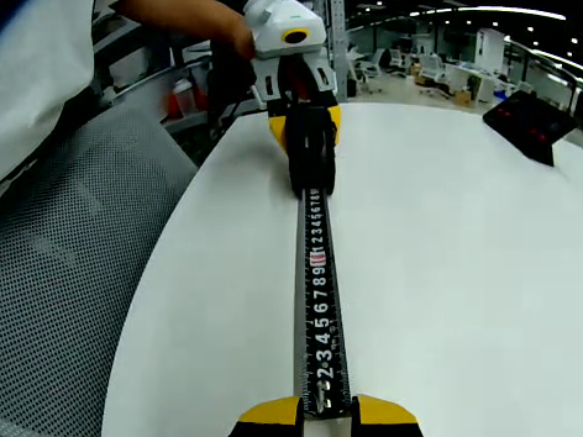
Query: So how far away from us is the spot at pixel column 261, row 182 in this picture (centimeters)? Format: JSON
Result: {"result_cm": 31.7}
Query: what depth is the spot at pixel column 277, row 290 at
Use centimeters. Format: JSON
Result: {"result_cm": 18.2}
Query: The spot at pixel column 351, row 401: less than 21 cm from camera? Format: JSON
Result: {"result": true}
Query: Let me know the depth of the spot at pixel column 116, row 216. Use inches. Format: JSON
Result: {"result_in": 9.7}
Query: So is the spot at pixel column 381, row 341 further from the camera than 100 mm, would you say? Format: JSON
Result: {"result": true}
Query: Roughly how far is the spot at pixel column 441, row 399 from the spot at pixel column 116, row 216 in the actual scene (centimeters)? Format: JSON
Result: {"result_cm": 33.1}
